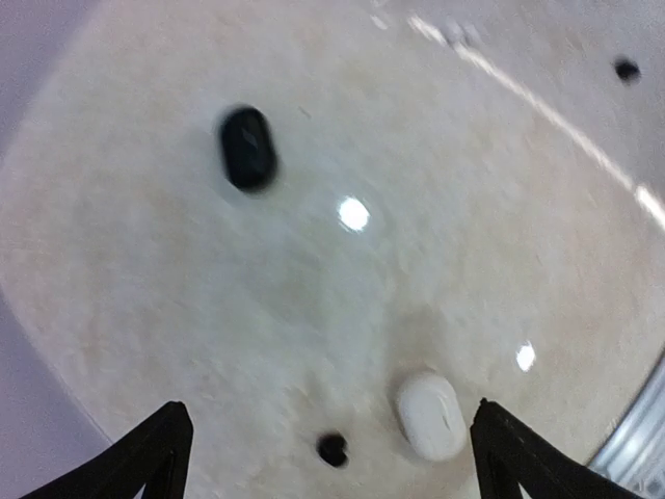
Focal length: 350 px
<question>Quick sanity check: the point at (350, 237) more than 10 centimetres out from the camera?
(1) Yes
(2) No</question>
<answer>(1)</answer>
